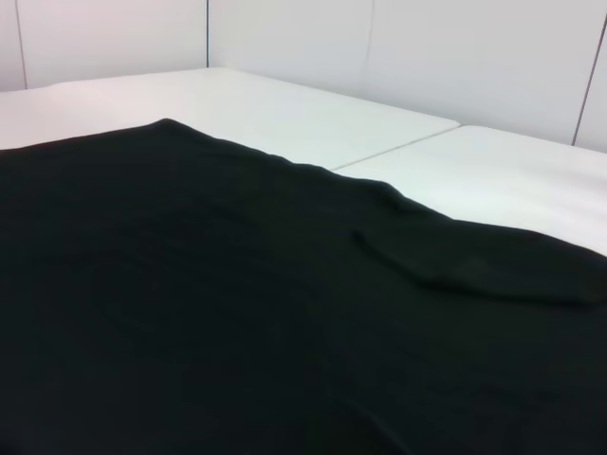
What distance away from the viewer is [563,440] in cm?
30.2

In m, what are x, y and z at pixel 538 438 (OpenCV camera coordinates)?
(0.125, 0.108, 0.302)

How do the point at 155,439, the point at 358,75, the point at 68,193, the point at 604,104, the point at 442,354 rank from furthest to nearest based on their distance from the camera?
the point at 358,75 → the point at 604,104 → the point at 68,193 → the point at 442,354 → the point at 155,439

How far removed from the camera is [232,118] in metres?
0.87

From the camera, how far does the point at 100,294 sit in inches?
15.71

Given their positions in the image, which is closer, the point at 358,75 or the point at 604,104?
the point at 604,104

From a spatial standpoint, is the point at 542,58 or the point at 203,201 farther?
the point at 542,58

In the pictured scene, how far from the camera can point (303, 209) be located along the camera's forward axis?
556 mm

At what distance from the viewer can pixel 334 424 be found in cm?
30.1

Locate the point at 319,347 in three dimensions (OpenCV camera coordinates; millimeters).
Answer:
(14, 73, 359)

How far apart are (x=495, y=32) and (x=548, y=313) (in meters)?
0.61

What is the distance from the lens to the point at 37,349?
342mm

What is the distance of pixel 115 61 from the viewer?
1.08 m

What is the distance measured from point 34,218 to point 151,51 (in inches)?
28.19

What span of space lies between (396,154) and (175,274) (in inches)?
16.78

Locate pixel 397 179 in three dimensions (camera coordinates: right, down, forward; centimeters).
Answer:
(11.7, -5.9, 66.9)

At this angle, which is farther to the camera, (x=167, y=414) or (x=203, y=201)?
(x=203, y=201)

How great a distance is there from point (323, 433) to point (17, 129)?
24.10 inches

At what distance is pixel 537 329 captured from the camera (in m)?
0.40

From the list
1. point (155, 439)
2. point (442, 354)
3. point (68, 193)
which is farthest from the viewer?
point (68, 193)

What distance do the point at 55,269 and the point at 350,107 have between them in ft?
2.21

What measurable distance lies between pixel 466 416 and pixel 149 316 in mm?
203

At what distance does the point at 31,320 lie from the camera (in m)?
0.37
